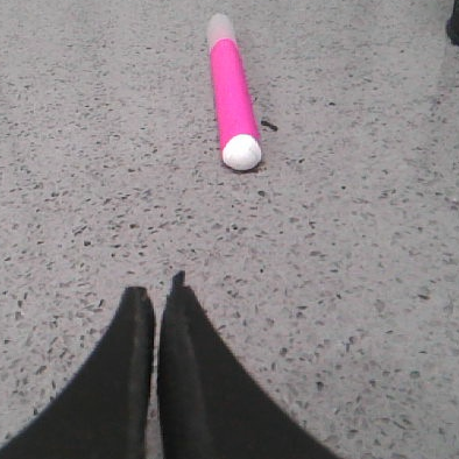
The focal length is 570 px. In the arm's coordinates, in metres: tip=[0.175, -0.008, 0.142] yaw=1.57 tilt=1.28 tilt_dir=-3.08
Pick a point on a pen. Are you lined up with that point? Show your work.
Pen: at (234, 93)
Where the gripper would land, going straight down: (182, 438)
Offset right in the image ≈ 0.029 m
Offset up in the image ≈ 0.151 m
Image right, in the arm's axes = (cos(yaw), sin(yaw)) = (cos(1.57), sin(1.57)) = (0.001, 1.000)
Image up, in the arm's axes = (-sin(yaw), cos(yaw)) = (-1.000, 0.001)
Move = offset right × image right + offset up × image up = 0.029 × (0.001, 1.000) + 0.151 × (-1.000, 0.001) = (-0.151, 0.029) m
Goal = tip + move = (0.175, -0.008) + (-0.151, 0.029) = (0.024, 0.021) m
Length of the move = √((-0.151)² + 0.029²) = 0.154 m
Lined up (within 0.02 m)? 0.154 ≥ 0.02, so no
